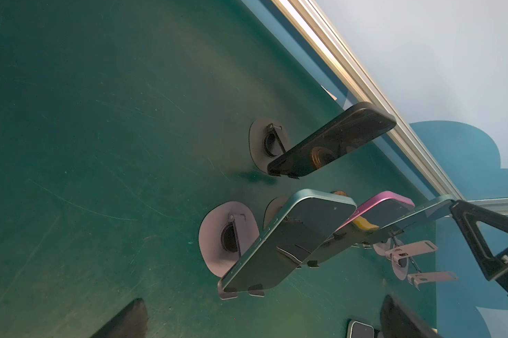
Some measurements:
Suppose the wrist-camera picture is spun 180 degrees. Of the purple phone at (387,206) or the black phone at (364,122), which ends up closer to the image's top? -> The purple phone.
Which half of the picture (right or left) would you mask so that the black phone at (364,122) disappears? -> Right.
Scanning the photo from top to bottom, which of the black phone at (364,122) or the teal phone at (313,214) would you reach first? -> The black phone.
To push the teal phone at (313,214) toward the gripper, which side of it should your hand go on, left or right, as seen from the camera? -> Right.
